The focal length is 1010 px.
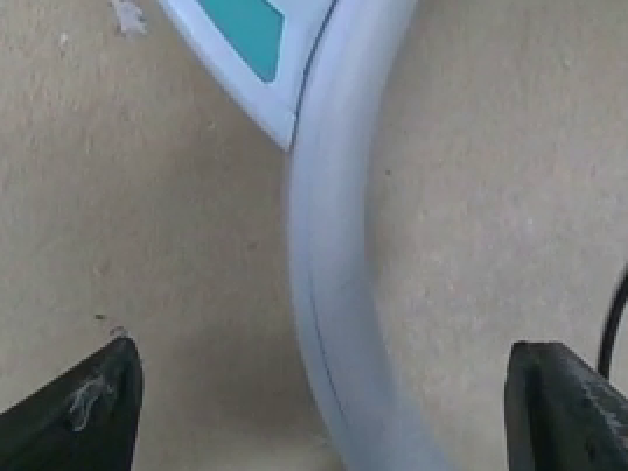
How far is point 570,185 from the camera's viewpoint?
194 mm

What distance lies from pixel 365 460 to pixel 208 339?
0.04 m

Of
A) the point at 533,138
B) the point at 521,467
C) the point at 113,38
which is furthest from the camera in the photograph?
the point at 533,138

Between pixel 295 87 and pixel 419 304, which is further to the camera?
pixel 419 304

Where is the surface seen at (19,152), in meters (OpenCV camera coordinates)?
(-0.048, -0.014, 0.171)

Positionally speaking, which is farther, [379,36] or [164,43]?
[164,43]

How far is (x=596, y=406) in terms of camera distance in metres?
0.12

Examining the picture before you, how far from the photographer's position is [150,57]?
0.17 m

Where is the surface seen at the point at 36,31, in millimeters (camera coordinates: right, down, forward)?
(-45, -34, 168)

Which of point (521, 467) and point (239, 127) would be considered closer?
point (521, 467)

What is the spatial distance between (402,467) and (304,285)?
35 millimetres

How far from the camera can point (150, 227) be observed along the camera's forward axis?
0.582ft

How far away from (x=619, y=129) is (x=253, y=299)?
0.08 m

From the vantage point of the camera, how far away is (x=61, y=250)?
0.17 metres

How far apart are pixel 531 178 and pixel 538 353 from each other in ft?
0.19

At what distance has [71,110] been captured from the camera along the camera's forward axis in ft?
0.56

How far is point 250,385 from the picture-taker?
0.19 metres

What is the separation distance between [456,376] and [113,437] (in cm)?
8.0

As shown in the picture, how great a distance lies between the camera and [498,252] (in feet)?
0.63

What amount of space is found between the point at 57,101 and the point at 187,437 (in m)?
0.06

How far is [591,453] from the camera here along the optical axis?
0.365 ft

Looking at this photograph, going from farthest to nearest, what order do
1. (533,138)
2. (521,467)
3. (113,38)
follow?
(533,138) → (113,38) → (521,467)

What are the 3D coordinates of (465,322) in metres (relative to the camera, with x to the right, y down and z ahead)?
(0.030, 0.017, 0.194)
